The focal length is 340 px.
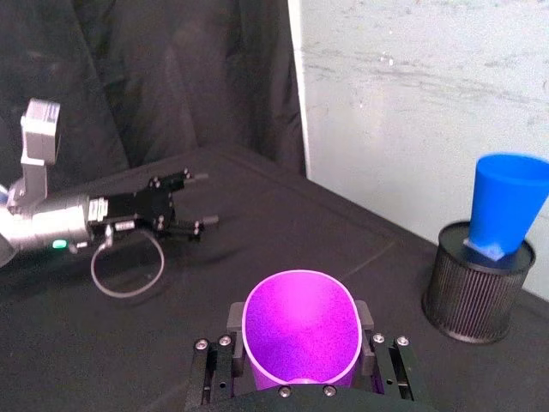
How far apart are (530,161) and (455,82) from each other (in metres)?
0.395

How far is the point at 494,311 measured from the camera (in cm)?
32.1

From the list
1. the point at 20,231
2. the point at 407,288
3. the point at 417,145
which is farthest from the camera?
the point at 417,145

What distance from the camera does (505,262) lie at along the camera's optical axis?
1.016 ft

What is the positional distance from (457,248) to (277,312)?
244 millimetres

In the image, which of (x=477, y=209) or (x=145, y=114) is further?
(x=145, y=114)

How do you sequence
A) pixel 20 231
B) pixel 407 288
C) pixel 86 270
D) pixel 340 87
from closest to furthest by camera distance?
1. pixel 20 231
2. pixel 407 288
3. pixel 86 270
4. pixel 340 87

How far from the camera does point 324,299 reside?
0.162 m

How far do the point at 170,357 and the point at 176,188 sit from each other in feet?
0.688

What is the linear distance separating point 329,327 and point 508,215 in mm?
227

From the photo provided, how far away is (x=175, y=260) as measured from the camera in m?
0.501

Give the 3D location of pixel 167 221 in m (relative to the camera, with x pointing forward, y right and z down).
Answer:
(0.397, -0.125, 0.018)

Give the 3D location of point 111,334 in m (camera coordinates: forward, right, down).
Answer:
(0.395, -0.191, 0.150)

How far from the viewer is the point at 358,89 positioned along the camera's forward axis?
2.798ft

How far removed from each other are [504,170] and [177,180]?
37.4 centimetres

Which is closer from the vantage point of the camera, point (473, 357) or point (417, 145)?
point (473, 357)

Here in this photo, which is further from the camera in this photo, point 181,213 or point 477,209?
point 181,213

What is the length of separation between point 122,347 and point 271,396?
0.336 meters

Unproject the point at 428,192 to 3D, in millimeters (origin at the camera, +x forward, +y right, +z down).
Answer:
(782, 359, -33)

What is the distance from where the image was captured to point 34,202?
347 millimetres

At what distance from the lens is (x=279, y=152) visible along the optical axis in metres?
1.038

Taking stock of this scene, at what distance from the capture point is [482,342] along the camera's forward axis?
34.2cm

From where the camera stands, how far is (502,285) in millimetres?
303
